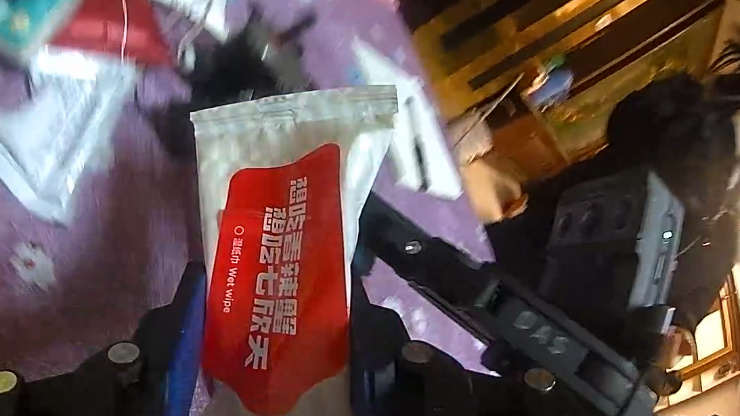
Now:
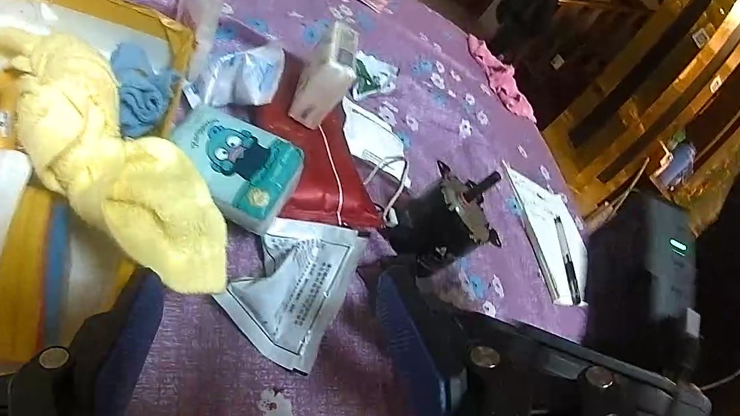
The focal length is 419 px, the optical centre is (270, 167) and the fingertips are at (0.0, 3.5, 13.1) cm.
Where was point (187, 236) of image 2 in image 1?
out of view
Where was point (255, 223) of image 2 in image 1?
[17, 51]
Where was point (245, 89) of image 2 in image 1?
out of view
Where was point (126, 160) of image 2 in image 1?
out of view
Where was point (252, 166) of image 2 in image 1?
out of view
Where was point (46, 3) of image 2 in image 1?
out of view
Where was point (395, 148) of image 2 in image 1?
out of view
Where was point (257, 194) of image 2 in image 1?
[19, 19]
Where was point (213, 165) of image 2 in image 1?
out of view
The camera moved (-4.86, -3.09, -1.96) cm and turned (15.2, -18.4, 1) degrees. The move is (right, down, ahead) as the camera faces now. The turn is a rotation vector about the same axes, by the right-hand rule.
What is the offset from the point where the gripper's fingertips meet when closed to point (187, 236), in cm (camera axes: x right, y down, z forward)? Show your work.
In image 1: out of view, so can't triangulate
Depth by eye ≈ 15.4 cm
Right of the camera = (x - centre x) · depth / focal length = (187 - 270) · 15.4 / 419 = -3.1 cm
Down from the camera = (y - centre y) · depth / focal length = (236 - 167) · 15.4 / 419 = 2.5 cm
From the fingertips = (right, down, depth) - fingertips = (-3.1, 2.5, 15.4) - (0.0, 3.5, 13.1) = (-3.1, -1.0, 2.3) cm
Between the fingers? no
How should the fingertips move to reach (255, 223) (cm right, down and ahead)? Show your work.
In image 1: (17, 51)
Lens distortion: too large to triangulate
Depth by eye ≈ 20.8 cm
Right of the camera = (x - centre x) · depth / focal length = (255 - 270) · 20.8 / 419 = -0.7 cm
Down from the camera = (y - centre y) · depth / focal length = (223 - 167) · 20.8 / 419 = 2.8 cm
From the fingertips = (right, down, depth) - fingertips = (-0.7, 2.8, 20.8) - (0.0, 3.5, 13.1) = (-0.7, -0.7, 7.7) cm
Between the fingers? no
